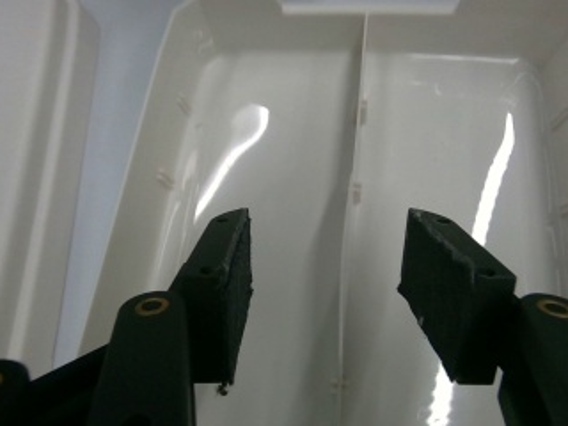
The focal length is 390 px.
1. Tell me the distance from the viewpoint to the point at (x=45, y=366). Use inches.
6.0 inches.
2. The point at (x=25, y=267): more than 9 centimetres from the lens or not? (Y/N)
Y.
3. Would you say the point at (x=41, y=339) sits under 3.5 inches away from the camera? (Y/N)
N.
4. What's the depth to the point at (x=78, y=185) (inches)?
7.3 inches.
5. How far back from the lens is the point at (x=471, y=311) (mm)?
71 millimetres.
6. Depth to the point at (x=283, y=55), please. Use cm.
19.1 centimetres.
